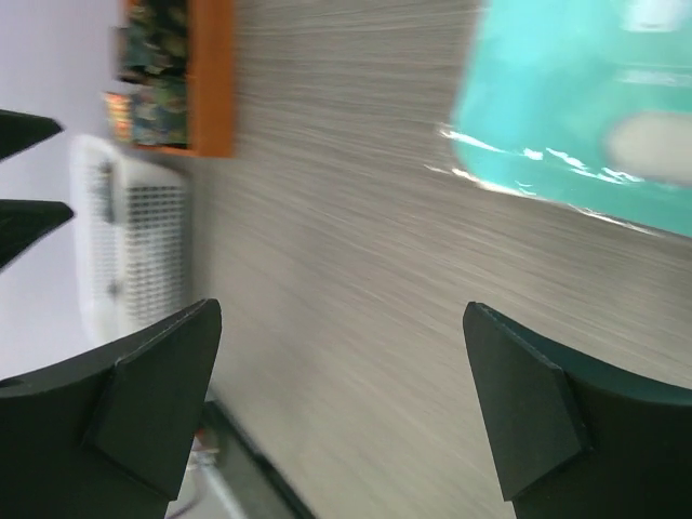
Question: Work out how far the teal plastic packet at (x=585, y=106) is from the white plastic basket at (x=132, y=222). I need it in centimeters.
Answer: 53.1 centimeters

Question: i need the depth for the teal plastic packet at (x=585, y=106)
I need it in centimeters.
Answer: 20.7 centimeters

